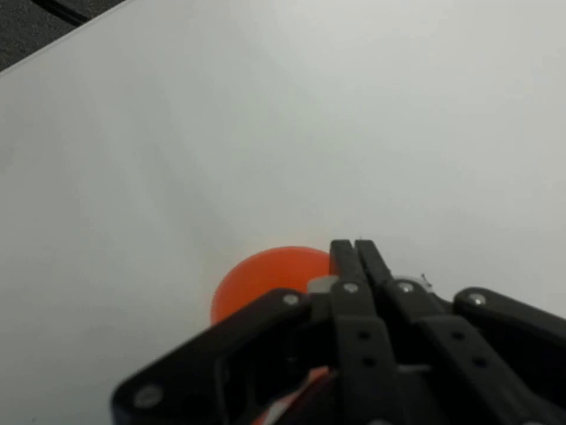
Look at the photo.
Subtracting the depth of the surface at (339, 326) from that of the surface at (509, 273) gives 11 cm.
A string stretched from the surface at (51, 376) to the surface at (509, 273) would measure 23 cm.
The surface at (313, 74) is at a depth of 20 cm.
